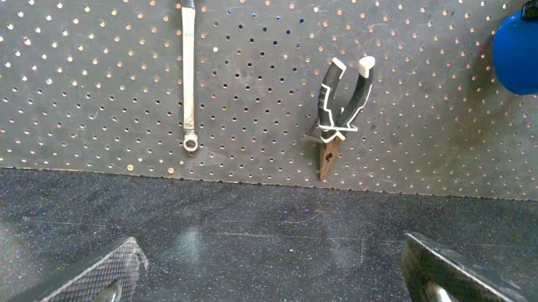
1. Compute the up-down displacement of the blue disc seen at (514, 50) from the gripper's pointing axis in the gripper frame. Round it. Use a full sentence.
In the gripper's frame, the blue disc seen at (514, 50) sits relative to its pointing line, up or down, at 4 cm up.
2. How do I reposition the tool tip sideways and up or down so it's aimed at the wrench seen at (188, 75)? Round it. Use a full sentence.
The horizontal and vertical correction to target the wrench seen at (188, 75) is 10 cm left and 1 cm up.
3. How far apart are the fingertips and the pliers seen at (338, 117)? Round it. Use a full sentence.
Distance from the claw tips to the pliers seen at (338, 117) is estimated at 25 cm.
